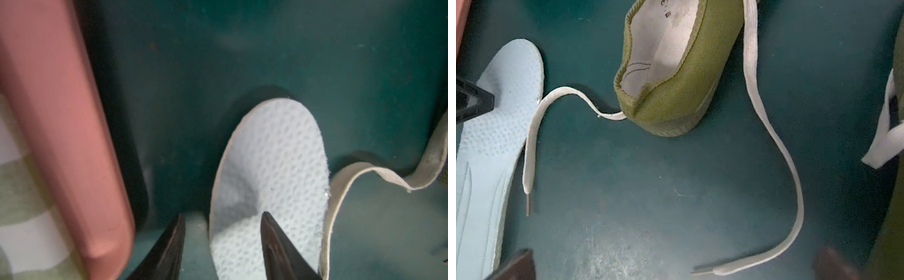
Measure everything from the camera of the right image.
Depth to the olive shoe at x=708, y=2, please. -> 19.2 centimetres.
Measure the olive shoe at x=708, y=2 to the surface at x=679, y=97, straight line. -> 6.6 centimetres.
Work out which of the surface at x=679, y=97 and the surface at x=520, y=112 is closer to the camera. -> The surface at x=679, y=97.
Tell me: the surface at x=903, y=102 or the surface at x=817, y=169, which is nearer the camera? -> The surface at x=903, y=102.
Depth estimate for the surface at x=806, y=43, please. -> 23.4 centimetres.
Depth reading at the surface at x=655, y=273? -> 23.1 centimetres.
Need depth of the surface at x=645, y=123 from the camera. -> 20.2 centimetres.
